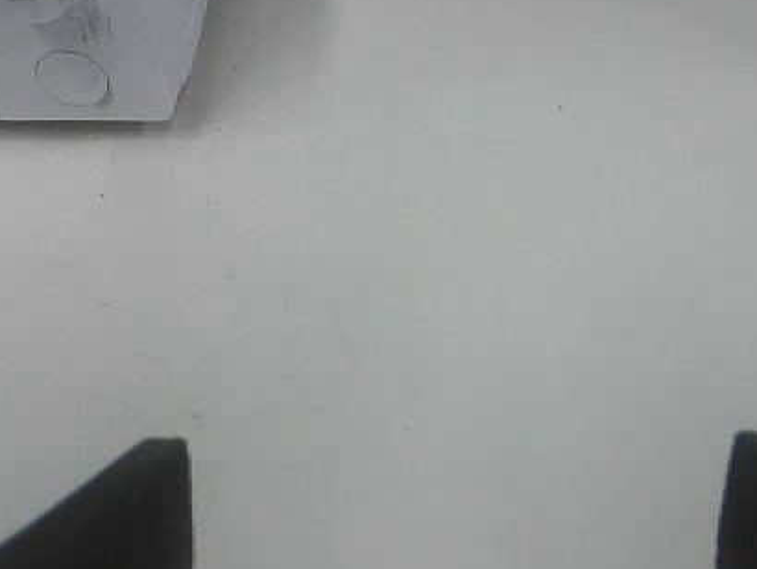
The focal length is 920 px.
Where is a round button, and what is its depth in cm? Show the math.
Location: (71, 76)
Opposite edges: (37, 79), (108, 79)
Apparent size = 108 - 37 = 71 px
Real size ≈ 3.6 cm
Distance = focal length · real size / apparent size = 920 · 3.6 / 71 = 46.6 cm
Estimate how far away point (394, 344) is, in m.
0.435
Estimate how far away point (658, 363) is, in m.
0.434
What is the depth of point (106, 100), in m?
0.498
